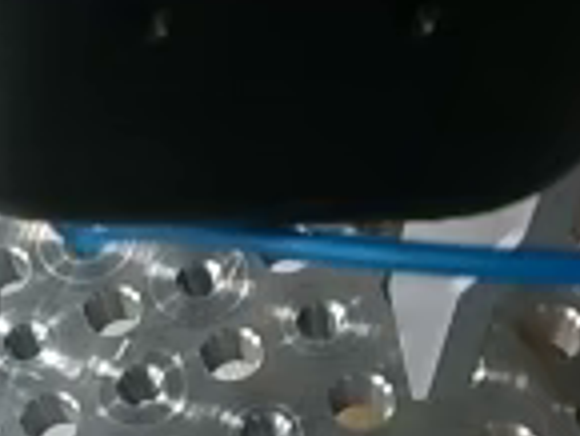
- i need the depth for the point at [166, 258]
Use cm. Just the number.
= 19
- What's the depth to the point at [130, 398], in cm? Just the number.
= 18
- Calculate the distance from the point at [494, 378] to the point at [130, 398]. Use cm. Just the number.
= 5
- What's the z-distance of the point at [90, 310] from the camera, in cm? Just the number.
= 18
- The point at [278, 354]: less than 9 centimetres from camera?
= No
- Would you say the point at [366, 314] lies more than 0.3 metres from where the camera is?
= No
